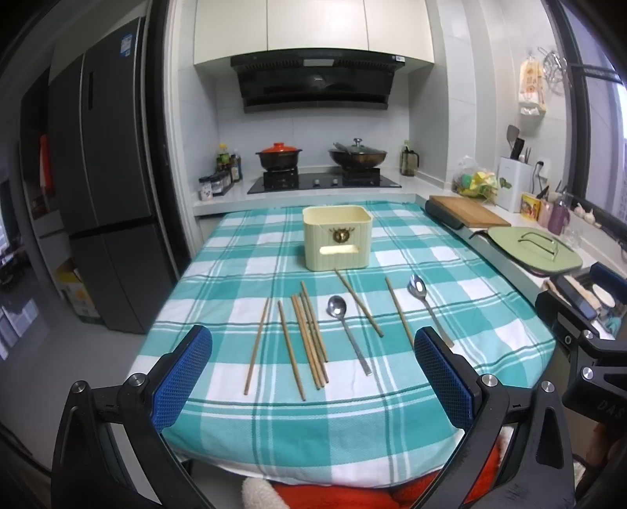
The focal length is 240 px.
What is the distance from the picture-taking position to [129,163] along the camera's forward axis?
0.786 metres

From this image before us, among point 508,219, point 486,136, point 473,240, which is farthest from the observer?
point 486,136

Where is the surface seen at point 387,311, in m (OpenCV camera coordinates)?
(0.147, 0.102, 0.446)

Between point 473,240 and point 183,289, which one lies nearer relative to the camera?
point 183,289

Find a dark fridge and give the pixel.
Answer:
(105, 195)

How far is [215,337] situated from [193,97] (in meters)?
1.117

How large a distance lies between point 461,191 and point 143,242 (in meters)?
1.565

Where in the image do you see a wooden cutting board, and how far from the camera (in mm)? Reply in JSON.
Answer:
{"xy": [466, 210], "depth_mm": 737}

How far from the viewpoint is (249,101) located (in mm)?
1146

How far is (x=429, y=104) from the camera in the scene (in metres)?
1.034

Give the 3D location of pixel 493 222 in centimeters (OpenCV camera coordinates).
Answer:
(60.9, -12.4, 63.9)

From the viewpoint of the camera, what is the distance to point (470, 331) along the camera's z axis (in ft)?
1.213

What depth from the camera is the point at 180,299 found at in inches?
19.55

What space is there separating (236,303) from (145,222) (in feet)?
2.653

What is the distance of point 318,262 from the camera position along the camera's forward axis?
57.1 cm

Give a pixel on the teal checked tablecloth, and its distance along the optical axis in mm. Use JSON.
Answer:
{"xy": [274, 415], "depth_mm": 268}

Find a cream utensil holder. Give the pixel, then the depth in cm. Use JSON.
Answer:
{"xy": [337, 237], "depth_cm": 53.9}

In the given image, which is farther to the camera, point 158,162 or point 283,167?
point 283,167

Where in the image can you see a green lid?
(533, 253)

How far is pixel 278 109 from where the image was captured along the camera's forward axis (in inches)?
50.20

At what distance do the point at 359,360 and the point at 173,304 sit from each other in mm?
416

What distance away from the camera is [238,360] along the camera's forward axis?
35.7 centimetres

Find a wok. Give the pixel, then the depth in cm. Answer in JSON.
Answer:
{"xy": [358, 155], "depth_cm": 108.1}
